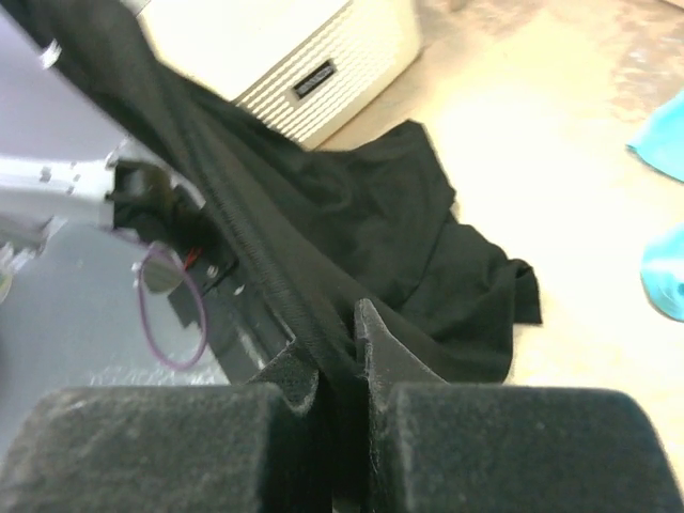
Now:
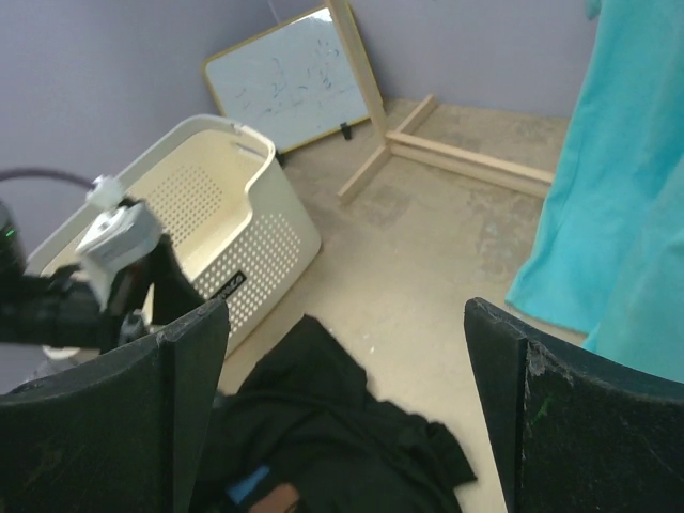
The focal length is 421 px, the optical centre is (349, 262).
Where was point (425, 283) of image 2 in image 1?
[536, 110]
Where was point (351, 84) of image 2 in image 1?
out of view
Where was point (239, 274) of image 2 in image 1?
[328, 64]
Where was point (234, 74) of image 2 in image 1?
out of view
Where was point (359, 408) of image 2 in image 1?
[436, 228]
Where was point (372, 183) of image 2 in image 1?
out of view
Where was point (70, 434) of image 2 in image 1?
on the gripper
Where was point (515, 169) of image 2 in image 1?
out of view
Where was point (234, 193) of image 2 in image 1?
out of view
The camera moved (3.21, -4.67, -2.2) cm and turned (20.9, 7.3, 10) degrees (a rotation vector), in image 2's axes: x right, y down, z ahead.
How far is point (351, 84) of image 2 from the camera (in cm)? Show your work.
Match in image 1: out of view, so can't triangulate
Depth ≈ 79.7 cm
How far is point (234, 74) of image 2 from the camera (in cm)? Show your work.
Match in image 1: out of view, so can't triangulate
Depth ≈ 79.6 cm
